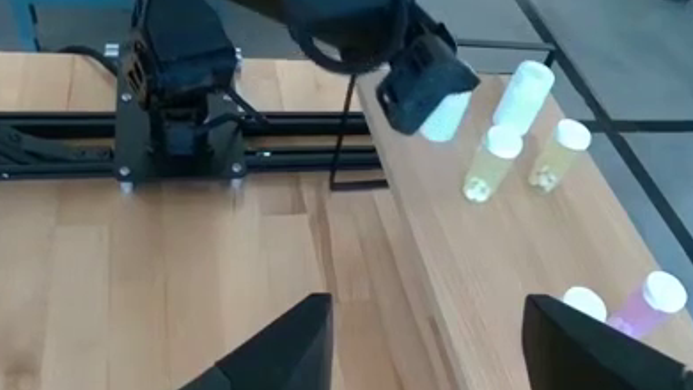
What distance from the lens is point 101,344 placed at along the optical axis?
1.550ft

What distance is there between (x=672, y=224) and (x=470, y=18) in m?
1.259

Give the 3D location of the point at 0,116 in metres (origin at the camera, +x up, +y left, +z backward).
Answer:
(0.079, 0.349, -0.597)

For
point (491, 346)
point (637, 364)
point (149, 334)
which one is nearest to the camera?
point (637, 364)

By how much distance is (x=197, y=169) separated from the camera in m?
0.586

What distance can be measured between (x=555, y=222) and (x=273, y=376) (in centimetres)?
42.0

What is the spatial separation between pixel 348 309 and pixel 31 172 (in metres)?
0.332

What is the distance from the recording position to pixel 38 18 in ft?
6.471

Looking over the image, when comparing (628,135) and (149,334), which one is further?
(628,135)

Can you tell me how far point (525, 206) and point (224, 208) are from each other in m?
0.298

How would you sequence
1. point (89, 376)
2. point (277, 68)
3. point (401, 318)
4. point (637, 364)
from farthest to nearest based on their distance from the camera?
1. point (277, 68)
2. point (401, 318)
3. point (89, 376)
4. point (637, 364)

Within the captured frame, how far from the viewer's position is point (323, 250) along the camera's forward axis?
575mm

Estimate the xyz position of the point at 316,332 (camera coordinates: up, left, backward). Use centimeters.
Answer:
(-2.2, 0.5, -8.9)

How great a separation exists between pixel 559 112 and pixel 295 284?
304mm

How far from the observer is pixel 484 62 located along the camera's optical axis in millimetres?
2397

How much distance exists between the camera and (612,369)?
0.237 feet

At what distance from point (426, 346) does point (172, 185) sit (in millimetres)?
302

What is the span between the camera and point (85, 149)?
1.889 feet

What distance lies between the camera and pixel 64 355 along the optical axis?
1.515 feet

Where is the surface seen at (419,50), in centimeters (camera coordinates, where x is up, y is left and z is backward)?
(8.7, -4.4, -34.8)

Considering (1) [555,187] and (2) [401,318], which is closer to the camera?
(1) [555,187]

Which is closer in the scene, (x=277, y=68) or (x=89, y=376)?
(x=89, y=376)

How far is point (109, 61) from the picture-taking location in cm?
68.6
